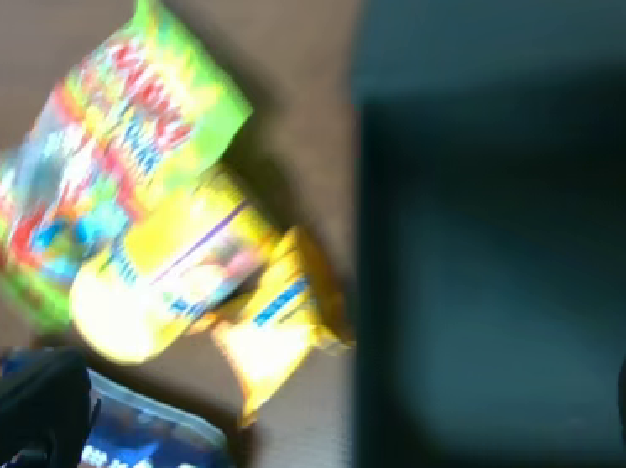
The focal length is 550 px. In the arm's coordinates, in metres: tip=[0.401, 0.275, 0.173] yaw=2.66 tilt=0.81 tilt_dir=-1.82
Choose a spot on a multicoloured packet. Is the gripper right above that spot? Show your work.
Multicoloured packet: at (170, 269)
Spot straight below the gripper: (435, 390)
Error right in the picture: about -0.114 m
Error up in the picture: about 0.051 m
Picture right, in the arm's axes = (cos(yaw), sin(yaw)) = (cos(2.66), sin(2.66)) = (-0.886, 0.463)
Picture up, in the arm's axes = (-sin(yaw), cos(yaw)) = (-0.463, -0.886)
Move = error right * picture right + error up * picture up = -0.114 * (-0.886, 0.463) + 0.051 * (-0.463, -0.886) = (0.077, -0.098) m
New position = tip + move = (0.401, 0.275) + (0.077, -0.098) = (0.478, 0.177) m
Distance to move = sqrt(0.077^2 + (-0.098)^2) = 0.125 m
Lined up (within 0.02 m)? 0.125 >= 0.02, so no
